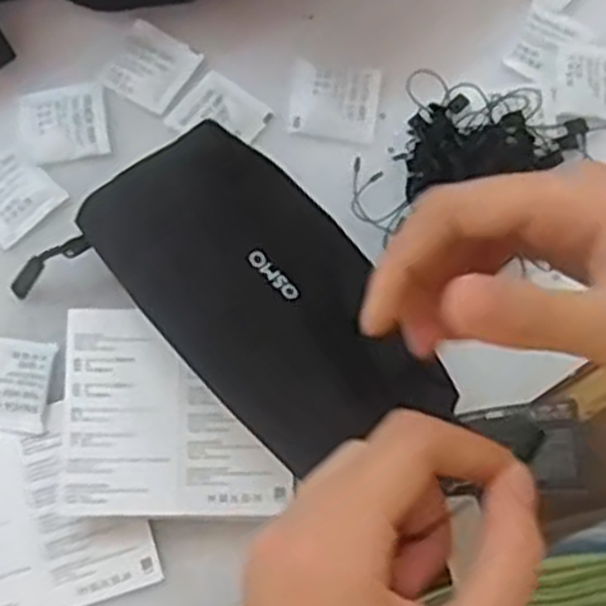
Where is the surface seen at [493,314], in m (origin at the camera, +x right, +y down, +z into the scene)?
(0.049, 0.003, 0.244)

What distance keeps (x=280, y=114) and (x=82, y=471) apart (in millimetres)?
196

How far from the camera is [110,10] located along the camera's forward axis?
46.6 centimetres

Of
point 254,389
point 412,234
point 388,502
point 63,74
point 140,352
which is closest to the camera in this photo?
point 388,502

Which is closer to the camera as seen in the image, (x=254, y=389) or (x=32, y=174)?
(x=254, y=389)

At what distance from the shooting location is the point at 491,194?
27.4cm

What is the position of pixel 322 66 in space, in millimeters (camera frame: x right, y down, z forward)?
(9, -118, 464)

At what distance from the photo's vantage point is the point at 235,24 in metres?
0.47

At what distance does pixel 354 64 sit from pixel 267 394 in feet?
0.61

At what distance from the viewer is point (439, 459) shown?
25.3 centimetres

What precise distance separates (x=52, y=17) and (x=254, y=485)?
0.26 metres

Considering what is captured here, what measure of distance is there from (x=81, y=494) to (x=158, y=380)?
5.9 cm

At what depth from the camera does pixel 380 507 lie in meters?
0.24

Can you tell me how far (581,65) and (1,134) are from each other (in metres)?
0.29

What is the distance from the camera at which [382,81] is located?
18.34 inches

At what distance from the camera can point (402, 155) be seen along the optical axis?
456mm

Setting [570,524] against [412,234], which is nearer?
[412,234]

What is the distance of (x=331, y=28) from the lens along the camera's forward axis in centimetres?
47.1

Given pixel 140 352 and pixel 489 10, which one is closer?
pixel 140 352

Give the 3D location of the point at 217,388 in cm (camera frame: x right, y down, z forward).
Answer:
(-3.5, 3.5, 37.4)

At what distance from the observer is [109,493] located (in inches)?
15.56

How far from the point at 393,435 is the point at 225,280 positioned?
0.475 feet

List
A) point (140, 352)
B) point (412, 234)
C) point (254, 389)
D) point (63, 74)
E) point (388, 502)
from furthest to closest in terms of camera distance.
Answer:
point (63, 74) → point (140, 352) → point (254, 389) → point (412, 234) → point (388, 502)
